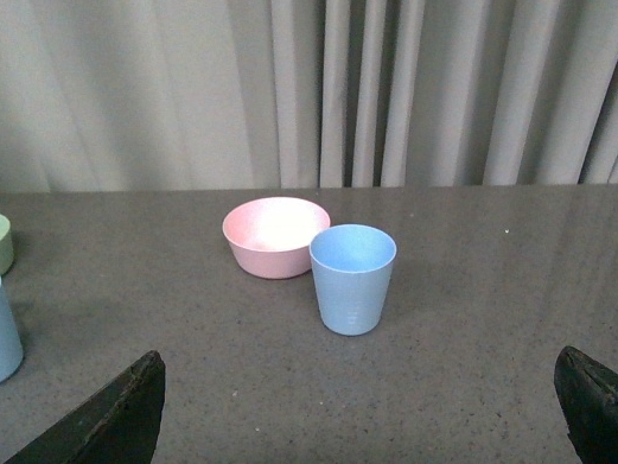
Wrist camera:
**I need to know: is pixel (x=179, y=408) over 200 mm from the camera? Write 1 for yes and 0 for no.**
1

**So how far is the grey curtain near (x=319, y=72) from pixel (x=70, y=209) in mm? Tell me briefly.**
Looks like 393 mm.

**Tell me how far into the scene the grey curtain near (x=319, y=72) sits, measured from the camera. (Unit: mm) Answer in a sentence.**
It's about 633 mm away.

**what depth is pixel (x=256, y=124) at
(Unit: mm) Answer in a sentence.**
Pixel (x=256, y=124) sits about 661 mm away.

